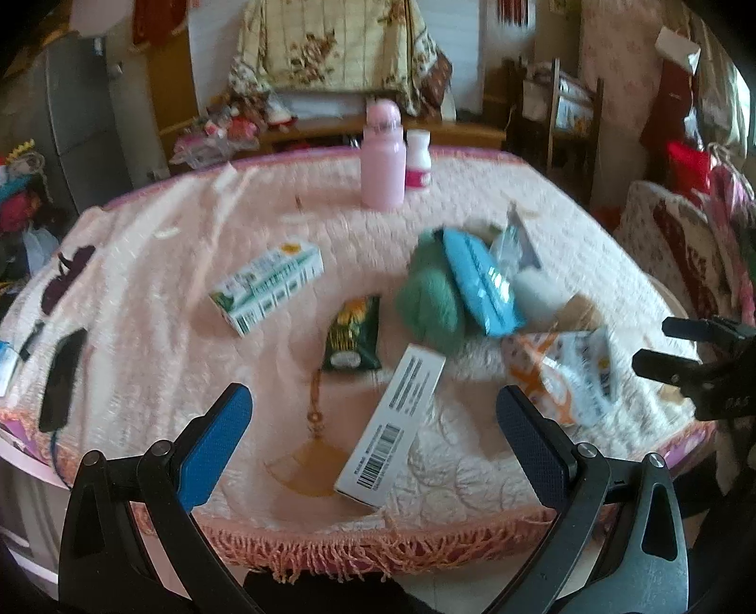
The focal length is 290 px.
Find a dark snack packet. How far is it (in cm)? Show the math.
Pixel: (353, 333)
Endpoints: (328, 334), (377, 332)
Apparent size = √((377 - 328)² + (334 - 332)²) = 49 px
Physical size ≈ 4.3 cm
Distance = focal length × physical size / apparent size = 290 × 4.3 / 49 = 25.4 cm
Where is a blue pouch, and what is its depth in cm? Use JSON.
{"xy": [486, 293], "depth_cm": 23.6}
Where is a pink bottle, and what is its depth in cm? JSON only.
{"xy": [384, 152], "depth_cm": 36.8}
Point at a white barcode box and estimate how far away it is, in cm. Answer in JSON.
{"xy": [368, 474], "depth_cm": 13.3}
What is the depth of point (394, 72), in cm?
110.9
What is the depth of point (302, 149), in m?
1.353
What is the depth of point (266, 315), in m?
0.278
